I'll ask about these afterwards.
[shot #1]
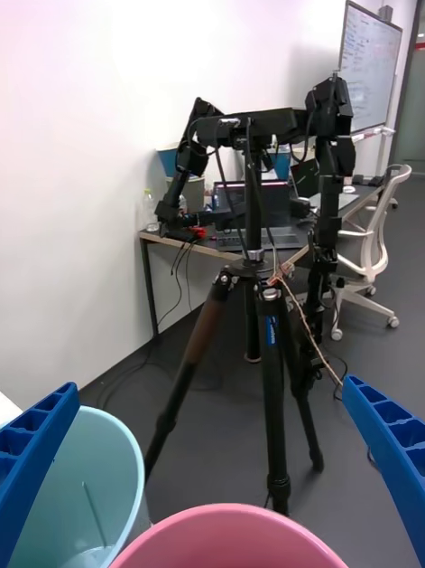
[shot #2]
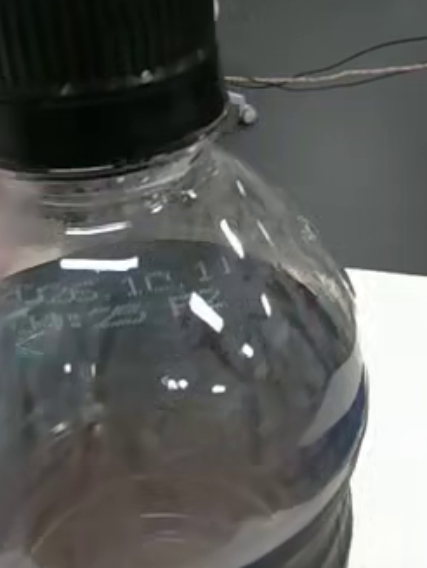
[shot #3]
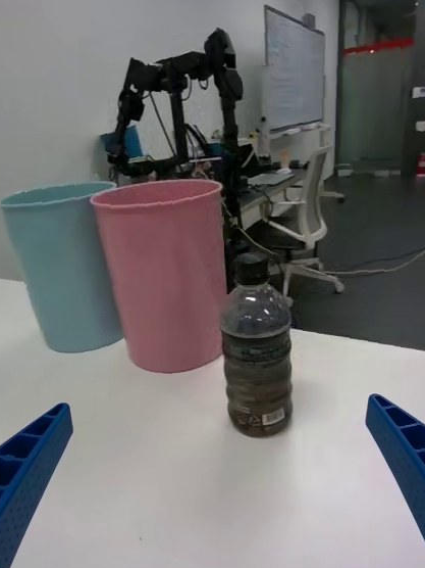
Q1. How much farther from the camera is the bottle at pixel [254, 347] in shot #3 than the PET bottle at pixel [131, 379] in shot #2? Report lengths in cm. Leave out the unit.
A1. 28

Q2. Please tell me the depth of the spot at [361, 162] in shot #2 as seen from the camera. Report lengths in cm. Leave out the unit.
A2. 214

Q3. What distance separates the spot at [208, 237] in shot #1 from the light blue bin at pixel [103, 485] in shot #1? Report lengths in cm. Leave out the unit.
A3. 138

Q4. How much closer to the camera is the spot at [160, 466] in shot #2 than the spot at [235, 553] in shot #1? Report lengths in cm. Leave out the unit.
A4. 16

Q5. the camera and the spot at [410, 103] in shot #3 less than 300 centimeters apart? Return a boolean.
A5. false

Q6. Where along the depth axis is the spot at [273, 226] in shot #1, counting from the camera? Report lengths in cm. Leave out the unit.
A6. 172

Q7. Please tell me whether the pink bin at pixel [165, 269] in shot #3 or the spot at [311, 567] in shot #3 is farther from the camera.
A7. pink bin at pixel [165, 269] in shot #3

